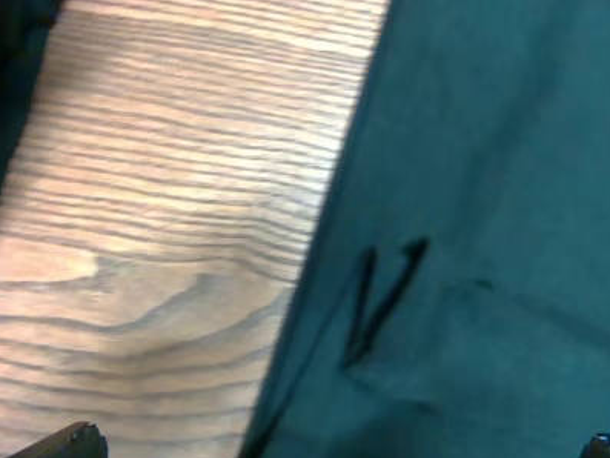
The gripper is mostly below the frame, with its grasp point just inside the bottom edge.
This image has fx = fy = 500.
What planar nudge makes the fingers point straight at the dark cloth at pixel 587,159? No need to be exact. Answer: Move 94 millimetres to the right and 29 millimetres up.
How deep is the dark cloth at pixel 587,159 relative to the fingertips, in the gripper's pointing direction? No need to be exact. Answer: Looks like 121 millimetres.
